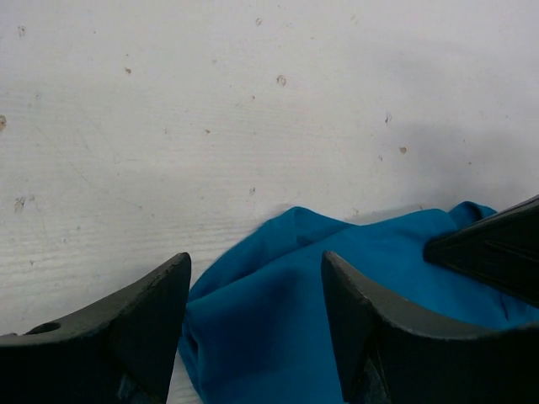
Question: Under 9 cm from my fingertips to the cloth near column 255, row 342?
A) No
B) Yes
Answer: B

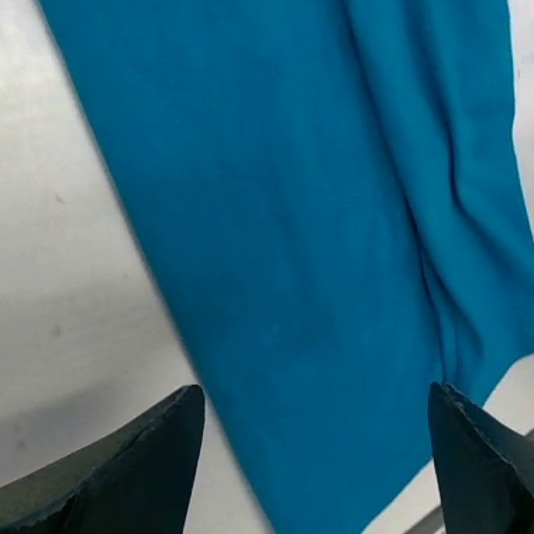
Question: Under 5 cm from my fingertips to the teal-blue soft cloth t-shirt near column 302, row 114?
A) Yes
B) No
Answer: B

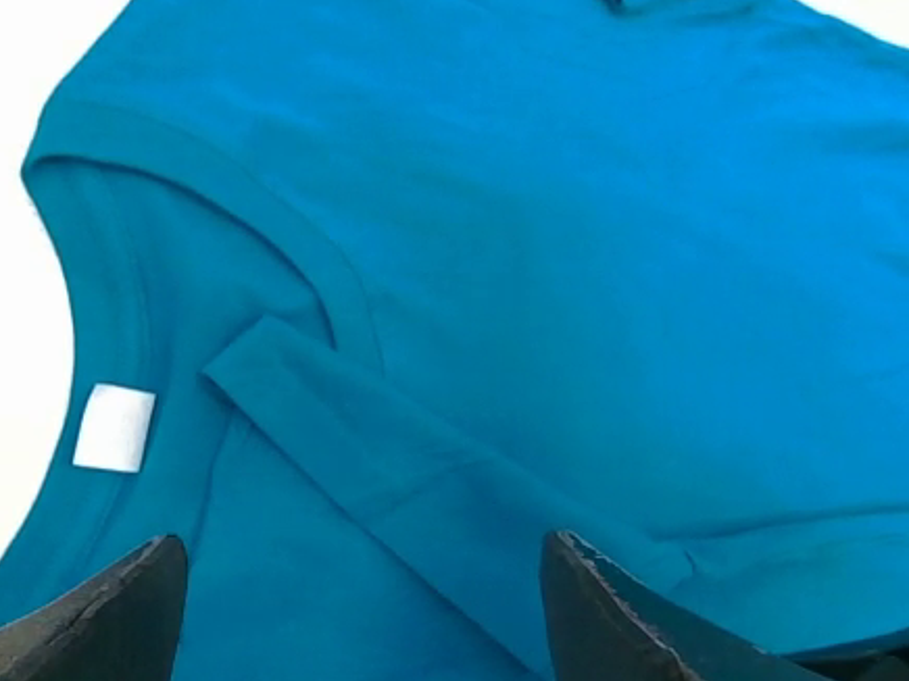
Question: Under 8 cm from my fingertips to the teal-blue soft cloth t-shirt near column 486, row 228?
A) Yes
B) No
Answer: B

